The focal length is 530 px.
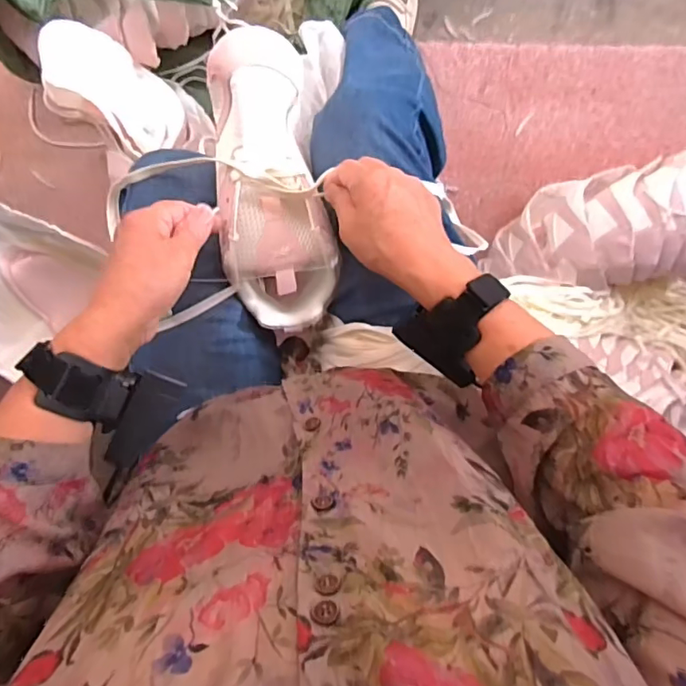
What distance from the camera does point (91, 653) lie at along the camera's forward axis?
0.734ft

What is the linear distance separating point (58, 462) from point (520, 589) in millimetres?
265

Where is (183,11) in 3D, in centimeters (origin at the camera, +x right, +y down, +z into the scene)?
(-20.9, -43.5, 70.0)

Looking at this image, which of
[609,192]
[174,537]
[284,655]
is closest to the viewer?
[284,655]

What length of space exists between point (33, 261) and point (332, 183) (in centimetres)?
30.1

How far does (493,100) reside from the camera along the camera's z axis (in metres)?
0.830

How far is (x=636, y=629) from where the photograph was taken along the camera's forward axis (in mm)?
244

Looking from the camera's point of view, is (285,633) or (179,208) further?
(179,208)

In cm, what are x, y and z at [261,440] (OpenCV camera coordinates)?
(-6.0, 7.1, 39.1)

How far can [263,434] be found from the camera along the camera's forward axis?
1.285ft

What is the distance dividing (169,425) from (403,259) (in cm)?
24.0

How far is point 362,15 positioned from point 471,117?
0.878 feet

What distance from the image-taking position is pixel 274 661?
0.213m

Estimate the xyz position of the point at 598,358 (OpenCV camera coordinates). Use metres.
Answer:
(0.384, 0.023, 0.800)

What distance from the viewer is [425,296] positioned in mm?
353

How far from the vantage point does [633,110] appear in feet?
2.741

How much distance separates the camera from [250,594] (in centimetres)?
24.0

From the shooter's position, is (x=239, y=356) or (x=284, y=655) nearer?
(x=284, y=655)

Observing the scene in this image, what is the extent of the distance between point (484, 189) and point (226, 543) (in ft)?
2.435

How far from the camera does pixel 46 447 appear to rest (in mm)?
314

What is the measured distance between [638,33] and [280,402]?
83.6 centimetres

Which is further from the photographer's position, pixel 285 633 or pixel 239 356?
pixel 239 356

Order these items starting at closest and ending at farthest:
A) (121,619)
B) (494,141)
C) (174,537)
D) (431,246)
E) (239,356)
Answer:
(121,619)
(174,537)
(431,246)
(239,356)
(494,141)
